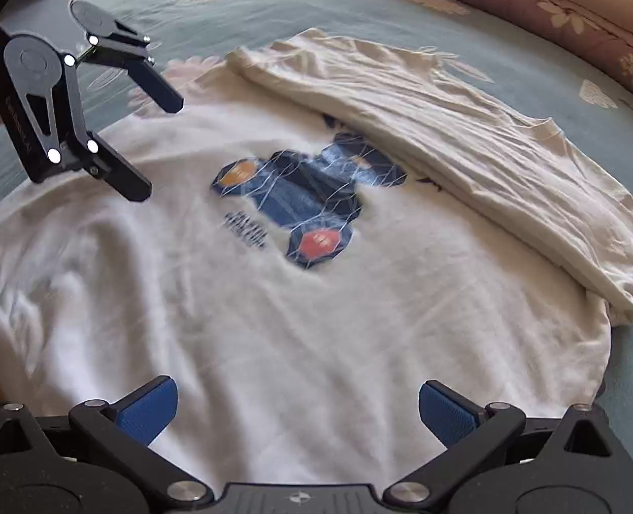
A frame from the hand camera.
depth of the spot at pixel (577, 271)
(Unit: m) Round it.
Depth: 0.20 metres.
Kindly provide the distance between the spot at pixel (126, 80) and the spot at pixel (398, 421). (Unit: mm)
approx 439 millimetres
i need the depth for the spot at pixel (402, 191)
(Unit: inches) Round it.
Around 10 inches.
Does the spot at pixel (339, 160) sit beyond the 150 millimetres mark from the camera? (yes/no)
Yes.
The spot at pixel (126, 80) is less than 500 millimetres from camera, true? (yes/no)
Yes.
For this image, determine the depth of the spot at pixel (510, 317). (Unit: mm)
Its depth is about 193 millimetres.
